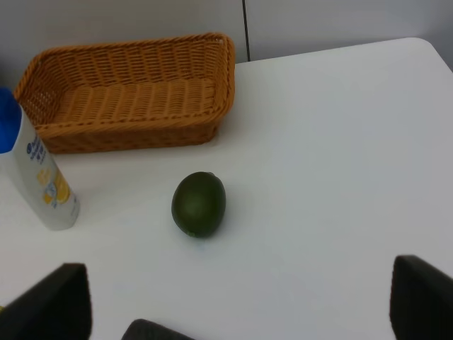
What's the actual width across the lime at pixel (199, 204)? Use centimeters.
5.5 centimeters

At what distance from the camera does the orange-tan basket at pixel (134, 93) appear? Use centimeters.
63.8 centimeters

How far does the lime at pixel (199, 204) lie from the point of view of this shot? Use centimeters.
43.0 centimeters

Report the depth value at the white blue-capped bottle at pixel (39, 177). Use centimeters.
42.2 centimeters

